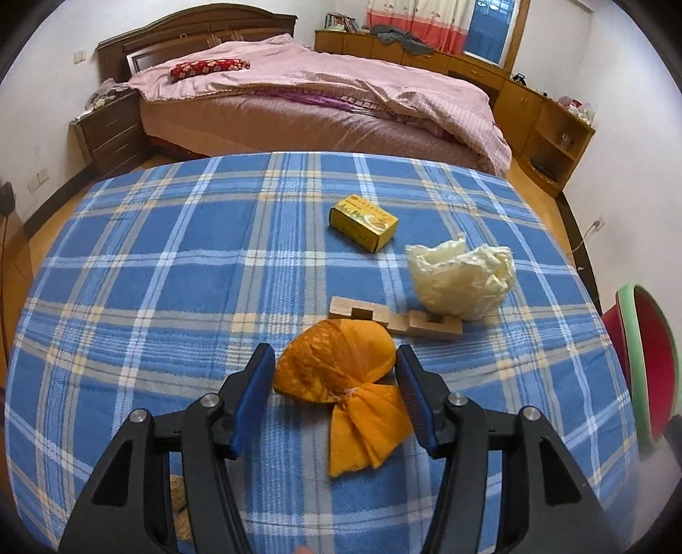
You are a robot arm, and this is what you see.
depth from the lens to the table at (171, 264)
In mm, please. approximately 151 mm
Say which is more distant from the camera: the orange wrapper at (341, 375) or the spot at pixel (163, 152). the spot at pixel (163, 152)
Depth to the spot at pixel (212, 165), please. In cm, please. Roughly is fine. approximately 23 cm
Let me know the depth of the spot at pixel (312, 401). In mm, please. approximately 104 mm
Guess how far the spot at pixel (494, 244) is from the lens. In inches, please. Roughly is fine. approximately 8 in
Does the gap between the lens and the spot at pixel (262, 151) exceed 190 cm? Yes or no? no
